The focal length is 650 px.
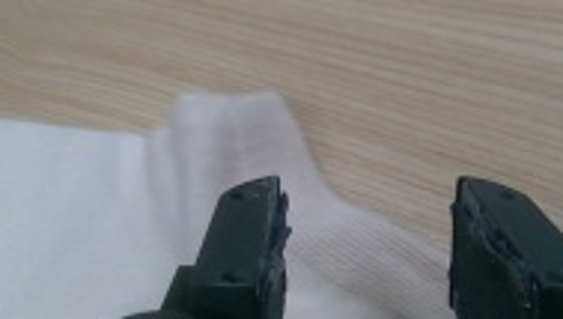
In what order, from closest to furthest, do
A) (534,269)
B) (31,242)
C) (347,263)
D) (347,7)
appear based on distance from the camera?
(534,269) < (347,263) < (31,242) < (347,7)

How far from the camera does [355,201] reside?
14.9 centimetres

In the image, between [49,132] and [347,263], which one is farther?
[49,132]

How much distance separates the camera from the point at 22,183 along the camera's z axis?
0.176 m

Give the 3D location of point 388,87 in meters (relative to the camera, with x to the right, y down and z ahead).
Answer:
(0.028, -0.018, 0.165)

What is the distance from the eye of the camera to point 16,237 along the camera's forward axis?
0.544ft

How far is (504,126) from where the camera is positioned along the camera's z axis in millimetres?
151

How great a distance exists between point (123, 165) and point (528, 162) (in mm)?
101

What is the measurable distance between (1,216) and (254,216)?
0.350 ft

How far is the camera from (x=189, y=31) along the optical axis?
0.637 feet

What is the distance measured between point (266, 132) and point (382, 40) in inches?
1.61

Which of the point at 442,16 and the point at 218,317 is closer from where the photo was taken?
the point at 218,317

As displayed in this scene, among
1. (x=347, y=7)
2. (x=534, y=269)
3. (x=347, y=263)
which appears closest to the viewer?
(x=534, y=269)

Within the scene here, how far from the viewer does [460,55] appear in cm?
16.6

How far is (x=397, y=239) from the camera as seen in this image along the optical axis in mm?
141

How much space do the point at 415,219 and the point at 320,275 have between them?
2.5 cm

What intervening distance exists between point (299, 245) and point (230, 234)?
0.062 meters

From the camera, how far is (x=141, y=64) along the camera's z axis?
0.627ft

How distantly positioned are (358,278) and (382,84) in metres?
0.054

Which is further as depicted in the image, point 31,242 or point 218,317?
point 31,242

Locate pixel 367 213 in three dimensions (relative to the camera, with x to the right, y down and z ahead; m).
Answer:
(0.020, 0.012, 0.146)

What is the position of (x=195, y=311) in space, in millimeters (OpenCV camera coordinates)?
(-10, 17, 74)

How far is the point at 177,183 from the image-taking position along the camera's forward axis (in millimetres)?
164
